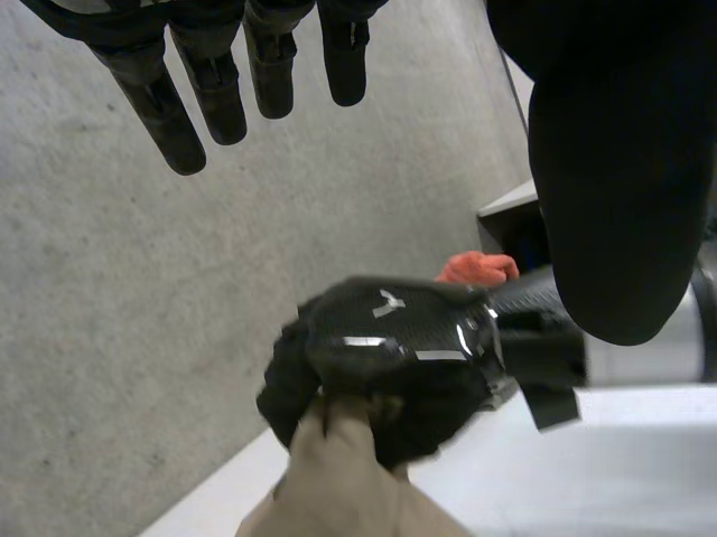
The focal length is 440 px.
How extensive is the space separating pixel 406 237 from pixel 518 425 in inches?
32.62

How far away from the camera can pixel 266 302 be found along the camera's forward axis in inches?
33.25

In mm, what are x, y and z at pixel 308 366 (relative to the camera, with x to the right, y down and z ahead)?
(-27, 49, 229)

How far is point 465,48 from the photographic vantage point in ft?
6.666

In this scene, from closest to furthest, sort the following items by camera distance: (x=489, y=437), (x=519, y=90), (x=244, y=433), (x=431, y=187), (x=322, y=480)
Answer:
(x=322, y=480) → (x=489, y=437) → (x=244, y=433) → (x=431, y=187) → (x=519, y=90)

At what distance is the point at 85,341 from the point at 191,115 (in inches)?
17.13

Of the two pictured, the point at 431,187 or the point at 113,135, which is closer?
the point at 113,135

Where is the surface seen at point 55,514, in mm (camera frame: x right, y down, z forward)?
(-370, 295, 531)

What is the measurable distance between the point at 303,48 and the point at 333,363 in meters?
1.076

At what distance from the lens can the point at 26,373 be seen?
0.537 m

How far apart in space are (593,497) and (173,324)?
0.600 meters

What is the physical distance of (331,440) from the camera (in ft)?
0.703

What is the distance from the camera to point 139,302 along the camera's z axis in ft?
2.167

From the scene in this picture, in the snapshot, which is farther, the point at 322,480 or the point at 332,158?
the point at 332,158

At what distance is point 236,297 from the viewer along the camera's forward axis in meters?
0.797

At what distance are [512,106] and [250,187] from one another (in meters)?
2.033

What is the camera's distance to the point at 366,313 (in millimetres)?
229

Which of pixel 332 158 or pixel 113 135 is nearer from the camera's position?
pixel 113 135

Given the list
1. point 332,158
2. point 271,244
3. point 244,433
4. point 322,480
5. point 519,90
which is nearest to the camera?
point 322,480

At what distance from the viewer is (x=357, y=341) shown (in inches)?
8.54

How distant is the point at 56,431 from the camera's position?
548mm

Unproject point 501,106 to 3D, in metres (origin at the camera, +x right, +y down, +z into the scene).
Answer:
(0.733, -0.858, 2.264)

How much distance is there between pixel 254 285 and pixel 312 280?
154 mm
